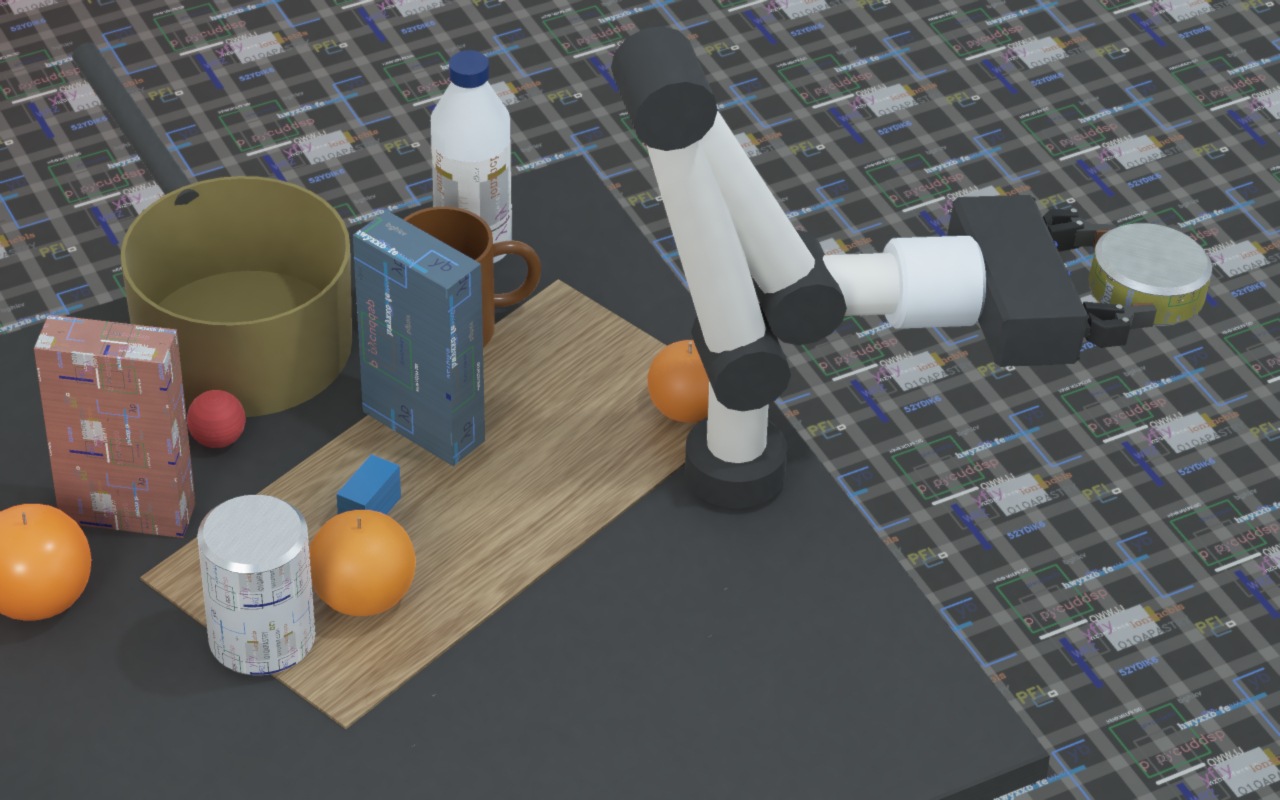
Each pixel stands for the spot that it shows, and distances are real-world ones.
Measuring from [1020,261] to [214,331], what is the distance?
0.585 m

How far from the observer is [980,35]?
171.45 inches

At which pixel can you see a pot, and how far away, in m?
(233,270), 2.643 m

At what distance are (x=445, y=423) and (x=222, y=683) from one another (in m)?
0.264

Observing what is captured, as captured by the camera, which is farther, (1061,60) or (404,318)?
(1061,60)

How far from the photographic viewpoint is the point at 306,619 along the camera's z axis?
232.7 centimetres

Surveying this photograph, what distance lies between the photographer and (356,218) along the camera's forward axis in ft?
13.365

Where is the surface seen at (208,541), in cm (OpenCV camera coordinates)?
(-29.0, 9.5, 227.9)

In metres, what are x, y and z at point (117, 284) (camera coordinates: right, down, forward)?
(-0.614, -0.136, 3.981)

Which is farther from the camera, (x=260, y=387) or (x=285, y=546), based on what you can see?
(x=260, y=387)

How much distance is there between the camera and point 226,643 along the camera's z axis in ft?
7.613

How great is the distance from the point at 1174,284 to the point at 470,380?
1.673 feet

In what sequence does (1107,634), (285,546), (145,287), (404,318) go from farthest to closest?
1. (1107,634)
2. (145,287)
3. (404,318)
4. (285,546)

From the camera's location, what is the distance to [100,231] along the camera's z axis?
4050 millimetres

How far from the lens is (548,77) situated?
4.279m

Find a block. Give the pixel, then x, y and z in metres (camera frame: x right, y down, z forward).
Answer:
(371, 487), at (-0.192, 0.063, 2.428)

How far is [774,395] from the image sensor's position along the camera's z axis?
7.865 ft

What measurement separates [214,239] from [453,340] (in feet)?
0.976

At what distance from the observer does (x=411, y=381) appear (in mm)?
2465
